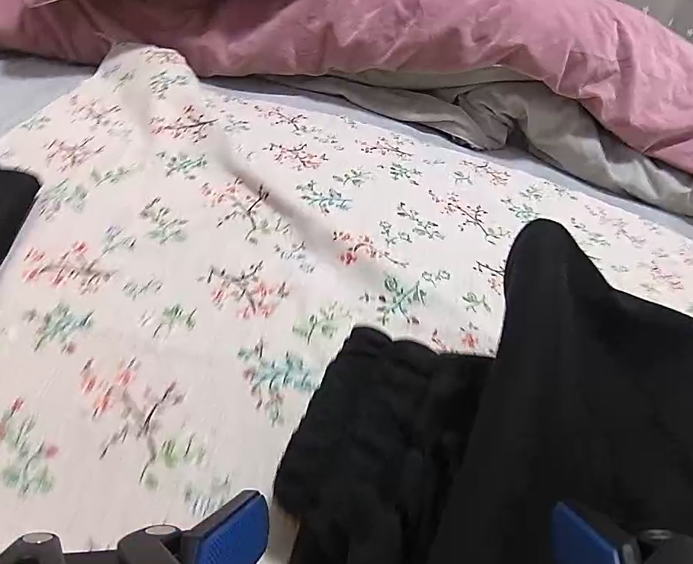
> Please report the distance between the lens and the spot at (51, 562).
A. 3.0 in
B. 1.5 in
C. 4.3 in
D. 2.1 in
A
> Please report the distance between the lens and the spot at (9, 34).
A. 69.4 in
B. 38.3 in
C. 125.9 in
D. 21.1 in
D
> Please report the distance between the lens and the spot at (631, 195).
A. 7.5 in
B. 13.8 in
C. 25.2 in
C
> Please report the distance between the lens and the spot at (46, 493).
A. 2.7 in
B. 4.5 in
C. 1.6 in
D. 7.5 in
D
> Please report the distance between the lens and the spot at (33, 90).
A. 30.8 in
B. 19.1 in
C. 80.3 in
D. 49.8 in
B
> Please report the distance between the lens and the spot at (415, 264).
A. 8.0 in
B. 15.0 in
B
